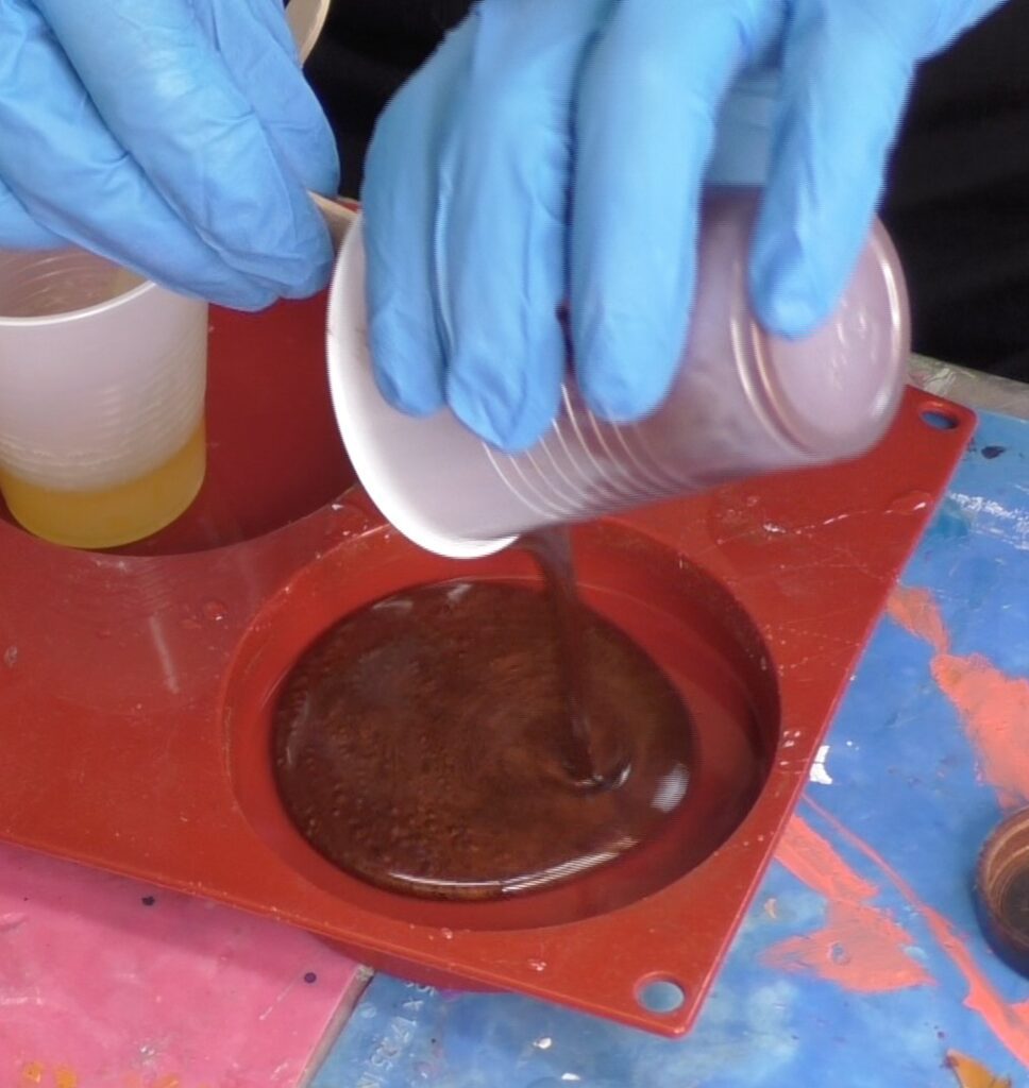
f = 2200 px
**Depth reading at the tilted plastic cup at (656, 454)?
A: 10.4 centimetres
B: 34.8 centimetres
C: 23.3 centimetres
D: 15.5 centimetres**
B

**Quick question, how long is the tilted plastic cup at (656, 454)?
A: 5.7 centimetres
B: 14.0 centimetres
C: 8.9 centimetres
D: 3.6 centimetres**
C

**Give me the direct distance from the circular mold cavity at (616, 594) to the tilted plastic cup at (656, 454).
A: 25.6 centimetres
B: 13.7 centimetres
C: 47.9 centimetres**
B

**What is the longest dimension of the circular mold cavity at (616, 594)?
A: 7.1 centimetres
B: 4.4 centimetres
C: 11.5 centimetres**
C

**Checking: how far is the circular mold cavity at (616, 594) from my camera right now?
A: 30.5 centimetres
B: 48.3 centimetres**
B

